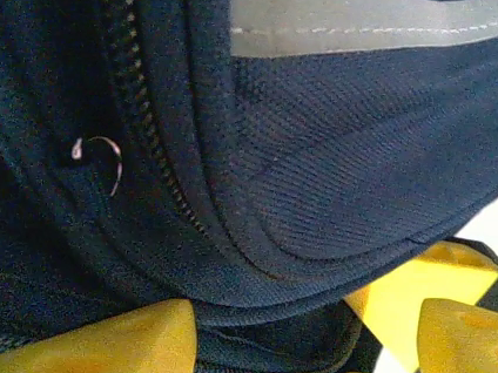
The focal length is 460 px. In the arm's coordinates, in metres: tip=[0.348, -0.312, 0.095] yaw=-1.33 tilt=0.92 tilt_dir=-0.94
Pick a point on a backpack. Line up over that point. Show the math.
Backpack: at (227, 92)
Where the gripper would land: (274, 307)
Error right in the image ≈ -0.023 m
Error up in the image ≈ 0.047 m
Image right, in the arm's axes = (cos(yaw), sin(yaw)) = (cos(-1.33), sin(-1.33)) = (0.238, -0.971)
Image up, in the arm's axes = (-sin(yaw), cos(yaw)) = (0.971, 0.238)
Move = error right × image right + error up × image up = -0.023 × (0.238, -0.971) + 0.047 × (0.971, 0.238) = (0.040, 0.034) m
Target = tip + move = (0.348, -0.312) + (0.040, 0.034) = (0.388, -0.278) m
Length of the move = √(0.040² + 0.034²) = 0.052 m
Lined up before moving (within 0.02 m)? 0.052 ≥ 0.02, so no
